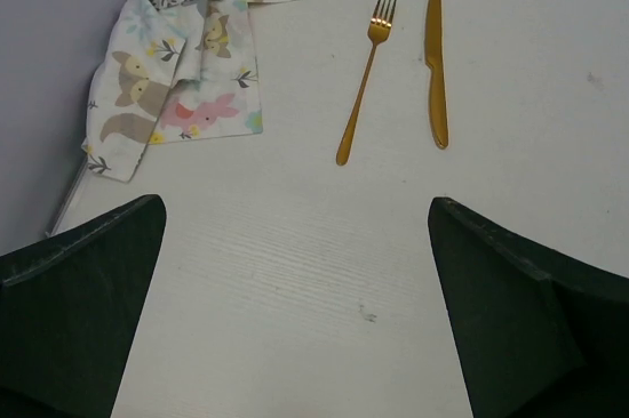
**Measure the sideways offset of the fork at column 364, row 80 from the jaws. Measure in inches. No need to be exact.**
Roughly 2 inches right for the fork at column 364, row 80.

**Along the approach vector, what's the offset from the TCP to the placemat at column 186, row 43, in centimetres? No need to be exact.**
That'd be 29 centimetres.

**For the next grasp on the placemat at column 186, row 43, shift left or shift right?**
Left, that's it.

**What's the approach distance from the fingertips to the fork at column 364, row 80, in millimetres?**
273 millimetres forward.

